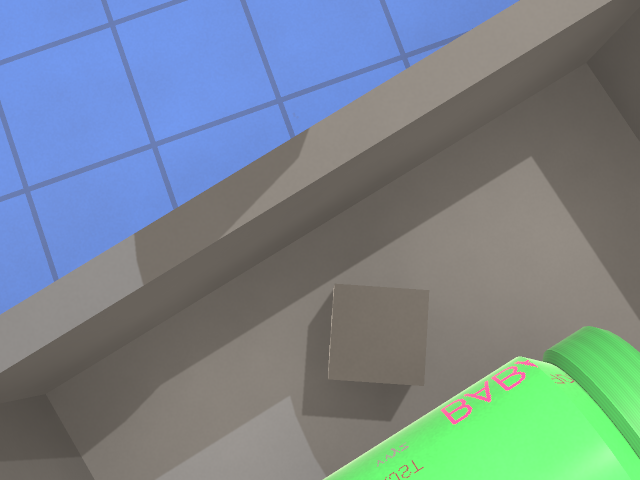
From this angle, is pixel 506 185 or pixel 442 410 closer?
pixel 442 410

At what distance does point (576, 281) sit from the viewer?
238mm

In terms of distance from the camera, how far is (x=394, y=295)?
0.21 metres

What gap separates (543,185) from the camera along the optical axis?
0.24 meters

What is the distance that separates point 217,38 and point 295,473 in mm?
127

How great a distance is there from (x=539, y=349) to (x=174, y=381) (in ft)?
0.34

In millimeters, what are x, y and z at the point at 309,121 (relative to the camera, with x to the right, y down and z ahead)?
(-3, -35, 247)

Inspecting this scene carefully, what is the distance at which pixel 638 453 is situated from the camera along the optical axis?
0.582ft

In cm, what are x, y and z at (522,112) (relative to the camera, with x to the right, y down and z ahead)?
(5.8, -3.7, 24.4)

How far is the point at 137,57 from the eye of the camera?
0.25 m

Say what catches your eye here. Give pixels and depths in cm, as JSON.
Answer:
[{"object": "cube", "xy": [378, 334], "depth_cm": 21.3}]

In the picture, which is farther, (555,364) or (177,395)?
(177,395)

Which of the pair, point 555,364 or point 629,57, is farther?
point 629,57

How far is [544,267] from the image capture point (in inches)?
9.41

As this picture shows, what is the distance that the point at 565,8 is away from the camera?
0.17 m

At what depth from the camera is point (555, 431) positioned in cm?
17.9

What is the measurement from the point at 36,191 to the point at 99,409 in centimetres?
6.5
